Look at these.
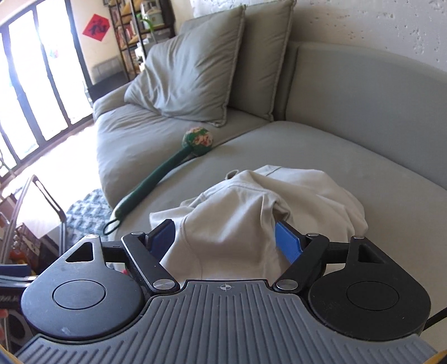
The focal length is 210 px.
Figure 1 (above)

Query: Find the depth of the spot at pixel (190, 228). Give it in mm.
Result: Around 189 mm
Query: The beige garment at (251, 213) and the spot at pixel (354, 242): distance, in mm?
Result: Around 103 mm
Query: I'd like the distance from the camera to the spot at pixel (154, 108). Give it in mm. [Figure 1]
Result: Around 890 mm
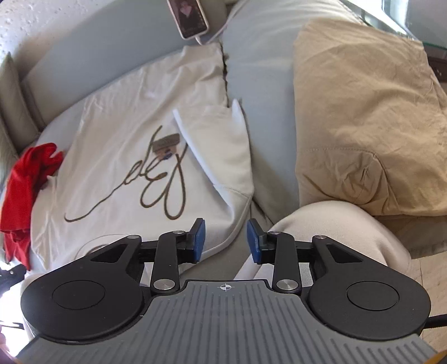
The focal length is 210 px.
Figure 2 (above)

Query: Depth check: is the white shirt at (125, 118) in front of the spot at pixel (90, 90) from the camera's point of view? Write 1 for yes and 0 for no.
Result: 1
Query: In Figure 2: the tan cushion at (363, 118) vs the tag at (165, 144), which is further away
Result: The tag
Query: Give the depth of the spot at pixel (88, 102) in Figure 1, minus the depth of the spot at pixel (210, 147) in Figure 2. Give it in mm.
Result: 2129 mm
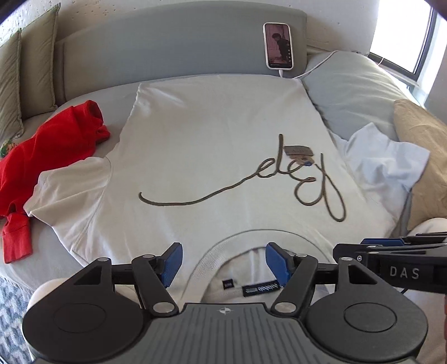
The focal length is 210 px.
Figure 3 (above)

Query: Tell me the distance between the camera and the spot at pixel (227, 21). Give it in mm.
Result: Around 428 mm
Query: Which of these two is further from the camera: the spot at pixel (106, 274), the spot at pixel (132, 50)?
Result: The spot at pixel (132, 50)
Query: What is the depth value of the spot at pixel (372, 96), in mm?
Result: Around 258 mm
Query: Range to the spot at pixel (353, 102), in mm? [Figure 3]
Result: Around 277 mm
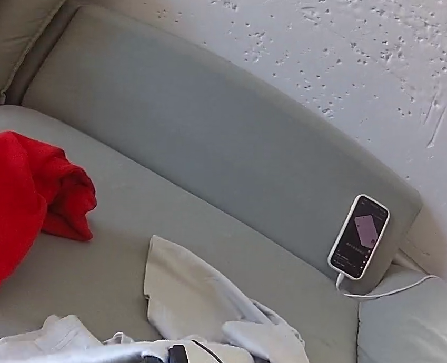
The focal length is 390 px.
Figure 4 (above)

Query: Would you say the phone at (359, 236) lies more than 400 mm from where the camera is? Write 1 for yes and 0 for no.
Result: 1
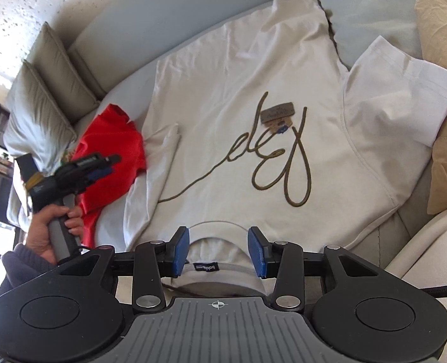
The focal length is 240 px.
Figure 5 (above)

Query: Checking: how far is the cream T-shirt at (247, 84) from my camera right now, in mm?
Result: Around 349 mm
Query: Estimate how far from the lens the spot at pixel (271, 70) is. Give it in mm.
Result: Around 346 mm
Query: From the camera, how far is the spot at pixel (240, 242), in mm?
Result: Around 242 mm
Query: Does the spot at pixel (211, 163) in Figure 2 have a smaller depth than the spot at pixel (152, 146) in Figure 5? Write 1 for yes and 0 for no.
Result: 1
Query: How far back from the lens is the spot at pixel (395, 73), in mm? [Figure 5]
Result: Around 192 mm
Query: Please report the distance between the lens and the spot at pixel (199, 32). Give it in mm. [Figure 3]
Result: Around 447 mm
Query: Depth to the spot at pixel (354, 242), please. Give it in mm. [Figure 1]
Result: Around 81 mm
